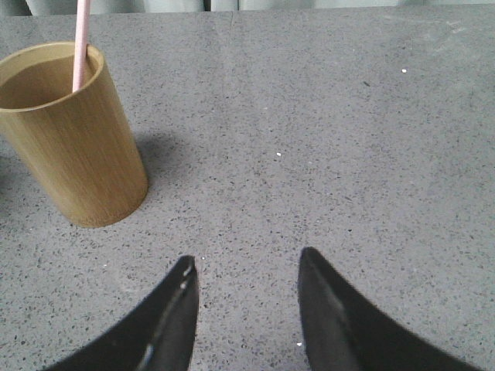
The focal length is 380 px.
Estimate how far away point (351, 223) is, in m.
0.319
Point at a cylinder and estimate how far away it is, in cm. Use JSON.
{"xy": [73, 147], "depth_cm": 25.5}
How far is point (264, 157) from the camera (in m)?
0.374
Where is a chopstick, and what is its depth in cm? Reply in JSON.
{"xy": [80, 45], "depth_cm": 27.1}
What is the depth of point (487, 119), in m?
0.396
